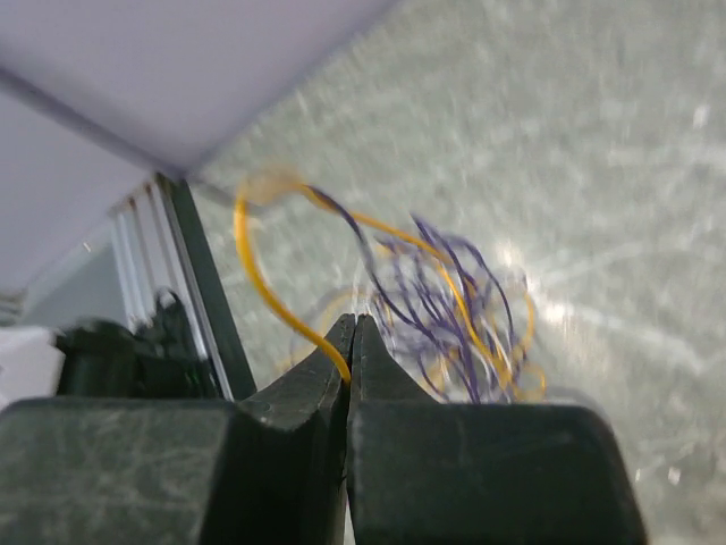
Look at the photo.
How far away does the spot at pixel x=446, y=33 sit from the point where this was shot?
approx. 46.8 cm
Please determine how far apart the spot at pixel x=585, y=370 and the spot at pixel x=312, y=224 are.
approx. 28.3 cm
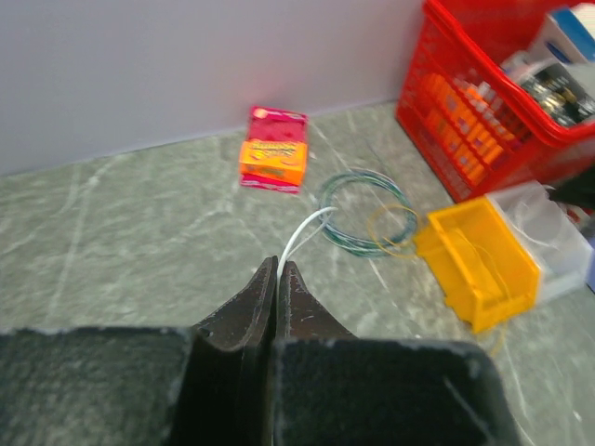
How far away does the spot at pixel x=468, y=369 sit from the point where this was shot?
approx. 3.2 cm
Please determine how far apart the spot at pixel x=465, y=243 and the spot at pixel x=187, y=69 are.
approx. 53.0 cm
